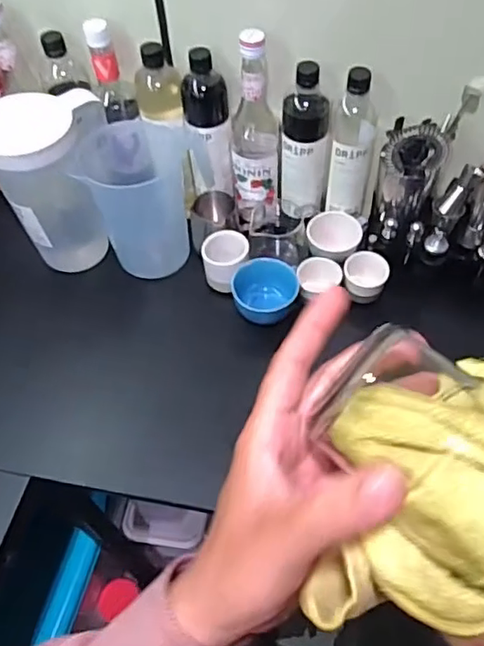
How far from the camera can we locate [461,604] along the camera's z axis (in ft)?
0.749

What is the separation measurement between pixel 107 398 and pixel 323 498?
797 millimetres

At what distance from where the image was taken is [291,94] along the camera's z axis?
0.740m

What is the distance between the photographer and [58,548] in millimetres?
1013

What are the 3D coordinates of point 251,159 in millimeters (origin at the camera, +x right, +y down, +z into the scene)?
(17, -235, 809)

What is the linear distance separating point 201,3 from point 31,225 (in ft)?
1.225

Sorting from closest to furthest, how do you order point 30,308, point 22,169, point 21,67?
point 22,169 < point 21,67 < point 30,308

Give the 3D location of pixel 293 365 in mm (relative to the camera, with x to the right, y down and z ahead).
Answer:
(27, 22, 281)

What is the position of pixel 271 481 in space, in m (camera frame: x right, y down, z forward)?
(0.014, 0.073, 0.253)

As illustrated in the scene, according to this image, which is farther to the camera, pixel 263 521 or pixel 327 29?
pixel 327 29

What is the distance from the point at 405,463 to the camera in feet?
0.789

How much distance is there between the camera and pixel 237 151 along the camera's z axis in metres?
0.819

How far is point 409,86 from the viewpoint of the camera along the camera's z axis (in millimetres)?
755

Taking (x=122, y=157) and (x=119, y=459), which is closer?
(x=122, y=157)

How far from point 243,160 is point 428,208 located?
0.278 m

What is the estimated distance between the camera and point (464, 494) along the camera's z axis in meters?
0.223

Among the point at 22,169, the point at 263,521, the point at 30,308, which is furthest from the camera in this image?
the point at 30,308

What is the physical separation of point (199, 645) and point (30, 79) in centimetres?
81.3

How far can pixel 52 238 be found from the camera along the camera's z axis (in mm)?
836

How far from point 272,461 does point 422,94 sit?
2.195 feet

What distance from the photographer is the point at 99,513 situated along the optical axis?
3.560 feet

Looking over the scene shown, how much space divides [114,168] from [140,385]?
360 mm

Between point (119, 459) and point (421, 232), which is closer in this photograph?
point (421, 232)
